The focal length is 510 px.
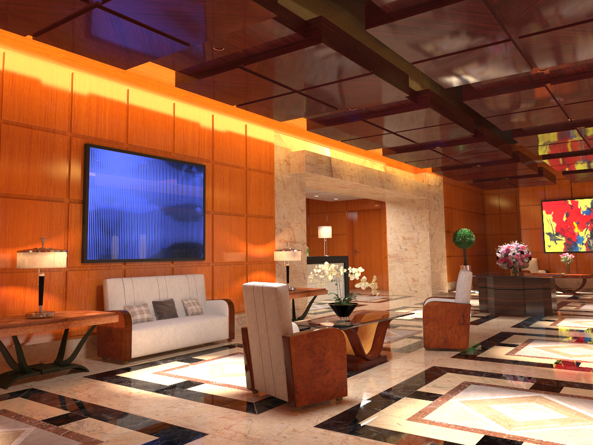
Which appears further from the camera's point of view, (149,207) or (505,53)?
(149,207)

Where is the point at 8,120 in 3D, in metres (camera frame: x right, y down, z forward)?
(-3.13, -0.89, 5.57)

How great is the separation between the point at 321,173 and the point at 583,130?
4718mm

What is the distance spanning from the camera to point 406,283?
14795 millimetres

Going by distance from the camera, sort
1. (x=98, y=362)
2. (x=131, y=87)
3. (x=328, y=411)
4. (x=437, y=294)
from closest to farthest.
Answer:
(x=328, y=411) → (x=98, y=362) → (x=131, y=87) → (x=437, y=294)

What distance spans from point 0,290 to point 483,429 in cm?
480

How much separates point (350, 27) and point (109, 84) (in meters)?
3.23

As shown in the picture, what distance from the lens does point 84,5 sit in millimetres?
4278

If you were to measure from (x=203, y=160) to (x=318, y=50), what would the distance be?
327 centimetres

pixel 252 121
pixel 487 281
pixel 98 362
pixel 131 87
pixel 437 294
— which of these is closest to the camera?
pixel 98 362

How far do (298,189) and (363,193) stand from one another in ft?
11.9

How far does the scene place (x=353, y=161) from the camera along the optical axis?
11.9 metres

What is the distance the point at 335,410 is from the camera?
12.9 ft

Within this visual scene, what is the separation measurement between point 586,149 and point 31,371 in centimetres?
1067

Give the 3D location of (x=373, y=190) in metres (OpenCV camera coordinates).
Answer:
(1.88, -0.28, 12.56)

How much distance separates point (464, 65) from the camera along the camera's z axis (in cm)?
579

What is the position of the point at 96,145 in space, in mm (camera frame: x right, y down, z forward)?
(-2474, -704, 6363)

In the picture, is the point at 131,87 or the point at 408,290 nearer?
the point at 131,87

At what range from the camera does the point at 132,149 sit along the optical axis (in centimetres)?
686

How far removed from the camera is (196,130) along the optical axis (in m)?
7.84

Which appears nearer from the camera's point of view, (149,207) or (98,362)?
(98,362)

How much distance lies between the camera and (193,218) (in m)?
7.59

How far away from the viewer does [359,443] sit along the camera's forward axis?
323 centimetres
